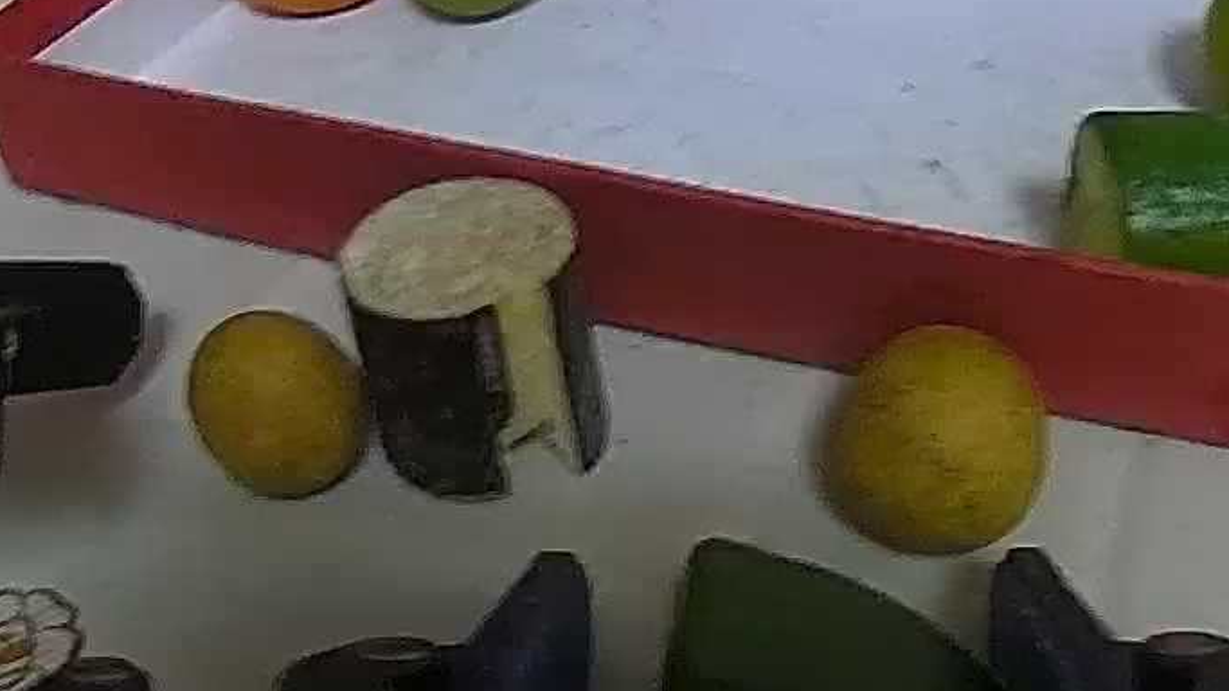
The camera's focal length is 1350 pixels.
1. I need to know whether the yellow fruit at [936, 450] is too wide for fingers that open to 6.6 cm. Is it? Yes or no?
No
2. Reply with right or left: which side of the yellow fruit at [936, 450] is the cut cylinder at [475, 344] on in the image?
left
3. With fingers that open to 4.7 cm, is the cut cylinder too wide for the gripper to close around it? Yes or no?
No
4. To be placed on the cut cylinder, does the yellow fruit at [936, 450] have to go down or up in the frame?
up
